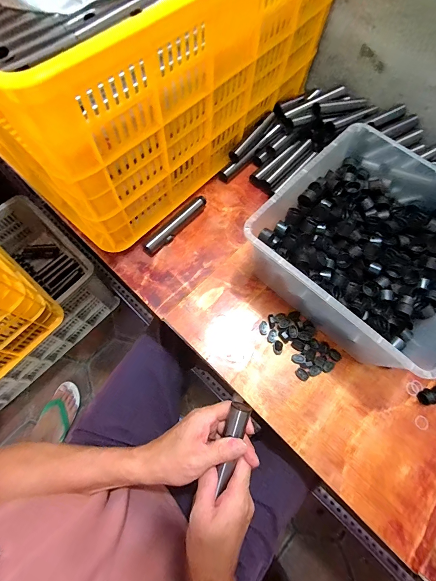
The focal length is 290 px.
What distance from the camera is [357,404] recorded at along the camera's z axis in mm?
452

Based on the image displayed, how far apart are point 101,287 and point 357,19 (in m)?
0.983

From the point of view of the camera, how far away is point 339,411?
0.448 meters

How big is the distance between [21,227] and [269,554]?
120.1cm

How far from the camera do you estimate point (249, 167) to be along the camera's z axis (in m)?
0.602

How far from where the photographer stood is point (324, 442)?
17.08 inches

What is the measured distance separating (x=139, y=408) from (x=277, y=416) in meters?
0.293

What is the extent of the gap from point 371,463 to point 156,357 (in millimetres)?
421

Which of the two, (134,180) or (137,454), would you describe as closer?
(137,454)

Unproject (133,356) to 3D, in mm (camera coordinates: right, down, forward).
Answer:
(-180, 139, 612)

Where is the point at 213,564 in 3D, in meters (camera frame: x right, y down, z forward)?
(-0.005, 0.280, 0.296)

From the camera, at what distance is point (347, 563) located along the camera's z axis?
872 mm

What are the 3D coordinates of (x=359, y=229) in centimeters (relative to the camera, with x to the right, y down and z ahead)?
(23.3, -10.1, 47.7)

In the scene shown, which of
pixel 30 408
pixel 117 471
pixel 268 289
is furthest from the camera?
pixel 30 408

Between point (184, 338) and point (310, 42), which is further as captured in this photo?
point (310, 42)

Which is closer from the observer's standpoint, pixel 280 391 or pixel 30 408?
pixel 280 391

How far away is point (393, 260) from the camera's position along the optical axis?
0.461 meters

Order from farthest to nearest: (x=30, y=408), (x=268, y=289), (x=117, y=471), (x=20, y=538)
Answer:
1. (x=30, y=408)
2. (x=268, y=289)
3. (x=117, y=471)
4. (x=20, y=538)

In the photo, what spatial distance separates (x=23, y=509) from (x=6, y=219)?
3.316 feet

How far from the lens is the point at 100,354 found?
1108 mm

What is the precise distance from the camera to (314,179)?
0.477m

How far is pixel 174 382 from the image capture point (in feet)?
2.069

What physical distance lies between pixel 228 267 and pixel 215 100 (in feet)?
0.879
